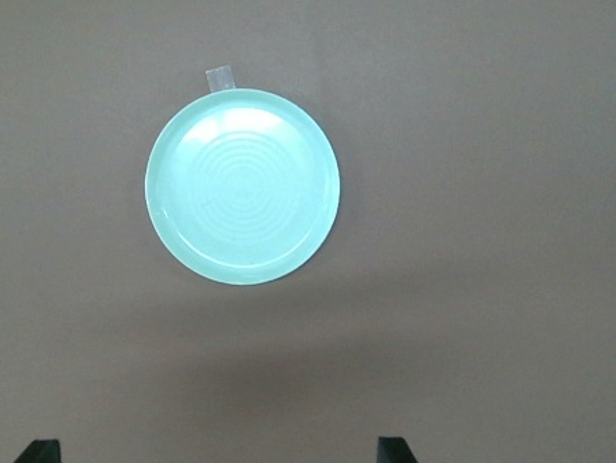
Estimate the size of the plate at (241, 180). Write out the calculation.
Physical span: about 18.6 cm
Edge pixels: (242, 89), (242, 284)
Apparent span = 284 - 89 = 195 px
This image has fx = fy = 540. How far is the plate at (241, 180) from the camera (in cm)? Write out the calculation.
Depth = focal length * physical span / apparent span = 540 * 18.6 / 195 = 51.5 cm
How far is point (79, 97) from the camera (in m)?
0.51
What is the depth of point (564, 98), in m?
0.49
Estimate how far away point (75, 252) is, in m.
0.54
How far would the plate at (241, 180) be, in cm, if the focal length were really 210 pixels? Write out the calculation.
Depth = focal length * physical span / apparent span = 210 * 18.6 / 195 = 20.0 cm
